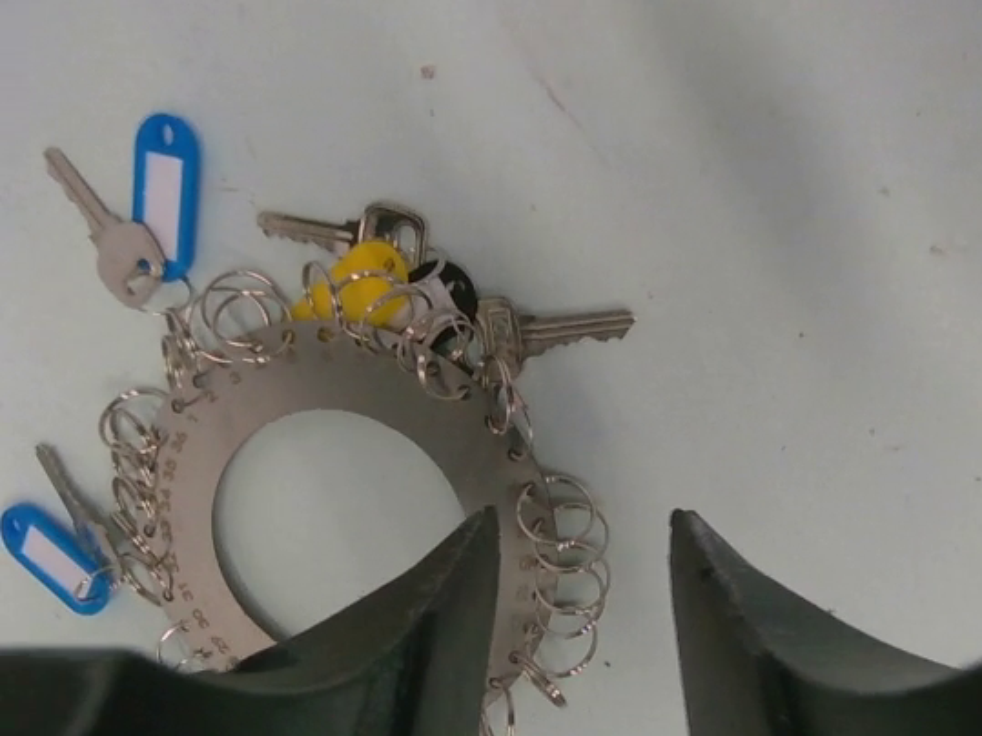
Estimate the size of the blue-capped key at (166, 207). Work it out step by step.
True span ≈ 4.7 cm
Endpoints: (166, 115), (166, 279)
Span in the image = 279 − 115 = 164 px
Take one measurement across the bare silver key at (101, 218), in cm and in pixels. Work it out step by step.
True span ≈ 5.2 cm
Endpoints: (54, 148), (152, 294)
Span in the image = √((152 − 54)² + (294 − 148)²) = 176 px
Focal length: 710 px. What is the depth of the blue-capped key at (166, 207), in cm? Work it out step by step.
Distance from the camera = focal length × true span ÷ span in the image = 710 × 4.7 ÷ 164 = 20.3 cm
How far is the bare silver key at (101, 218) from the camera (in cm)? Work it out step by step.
Distance from the camera = focal length × true span ÷ span in the image = 710 × 5.2 ÷ 176 = 21.0 cm
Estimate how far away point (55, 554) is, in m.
0.244
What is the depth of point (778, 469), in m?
0.202
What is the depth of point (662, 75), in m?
0.186
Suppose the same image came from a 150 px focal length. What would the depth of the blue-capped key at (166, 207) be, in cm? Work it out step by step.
Distance from the camera = focal length × true span ÷ span in the image = 150 × 4.7 ÷ 164 = 4.3 cm
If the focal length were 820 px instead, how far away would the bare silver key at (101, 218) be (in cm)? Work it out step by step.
Distance from the camera = focal length × true span ÷ span in the image = 820 × 5.2 ÷ 176 = 24.2 cm
